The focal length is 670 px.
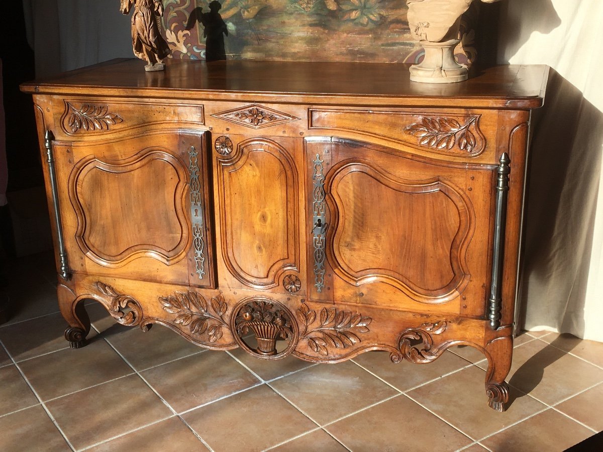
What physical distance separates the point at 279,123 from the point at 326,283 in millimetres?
518

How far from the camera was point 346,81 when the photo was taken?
2076 millimetres

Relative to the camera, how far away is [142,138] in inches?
83.8

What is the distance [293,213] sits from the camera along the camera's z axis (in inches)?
81.4

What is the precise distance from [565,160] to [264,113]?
1.15 meters

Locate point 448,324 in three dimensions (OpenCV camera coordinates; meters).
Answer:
(0.45, 0.30, 2.05)

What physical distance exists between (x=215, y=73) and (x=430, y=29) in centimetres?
75

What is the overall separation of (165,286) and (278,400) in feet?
1.78

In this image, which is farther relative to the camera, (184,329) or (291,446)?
(184,329)

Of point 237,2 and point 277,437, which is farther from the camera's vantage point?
point 237,2

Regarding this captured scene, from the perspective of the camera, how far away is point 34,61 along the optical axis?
332 centimetres

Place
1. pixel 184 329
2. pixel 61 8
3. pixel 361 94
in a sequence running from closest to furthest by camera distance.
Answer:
pixel 361 94 < pixel 184 329 < pixel 61 8

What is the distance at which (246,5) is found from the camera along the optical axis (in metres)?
2.49

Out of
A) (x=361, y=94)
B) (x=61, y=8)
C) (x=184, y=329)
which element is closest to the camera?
(x=361, y=94)

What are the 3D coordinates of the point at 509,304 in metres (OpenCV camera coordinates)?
(0.61, 0.23, 1.98)

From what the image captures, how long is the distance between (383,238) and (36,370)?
4.37 ft

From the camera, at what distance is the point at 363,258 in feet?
6.73

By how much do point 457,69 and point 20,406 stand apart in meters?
1.74

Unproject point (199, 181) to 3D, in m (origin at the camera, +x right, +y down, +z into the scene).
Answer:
(-0.32, -0.14, 2.11)

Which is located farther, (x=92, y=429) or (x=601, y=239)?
(x=601, y=239)

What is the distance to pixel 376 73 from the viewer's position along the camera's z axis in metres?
2.21

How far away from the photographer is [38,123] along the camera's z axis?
2.24 meters

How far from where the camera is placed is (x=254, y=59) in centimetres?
255
